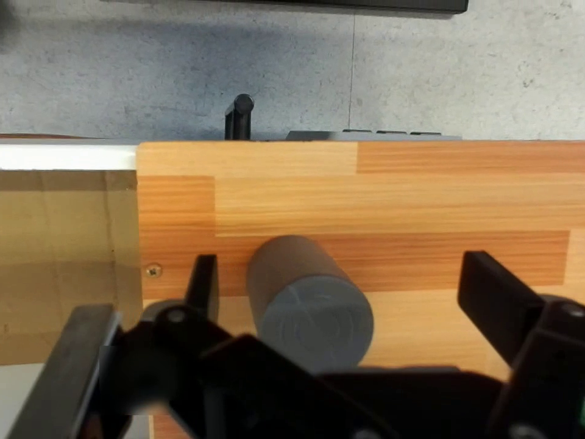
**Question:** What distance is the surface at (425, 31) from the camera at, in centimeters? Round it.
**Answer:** about 79 cm

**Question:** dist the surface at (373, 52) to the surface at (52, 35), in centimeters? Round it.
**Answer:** about 53 cm

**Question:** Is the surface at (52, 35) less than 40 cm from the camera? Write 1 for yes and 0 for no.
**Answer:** 0

